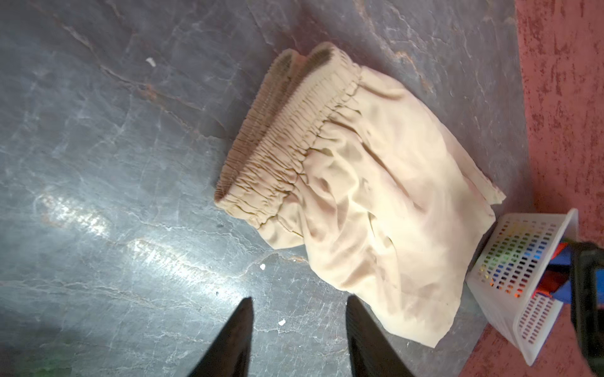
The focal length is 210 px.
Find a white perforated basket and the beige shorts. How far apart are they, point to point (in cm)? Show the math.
White perforated basket: at (504, 276), depth ~ 43.1 cm
Beige shorts: at (349, 176), depth ~ 19.1 cm
Offset across the image ~ 41.5 cm
Depth offset = 43.1 - 19.1 = 24.0 cm
Total distance = sqrt(offset across the image**2 + depth offset**2) = sqrt(41.5**2 + 24.0**2) = 47.9 cm
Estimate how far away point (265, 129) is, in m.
0.174
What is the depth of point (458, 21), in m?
0.296
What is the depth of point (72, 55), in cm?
13.0
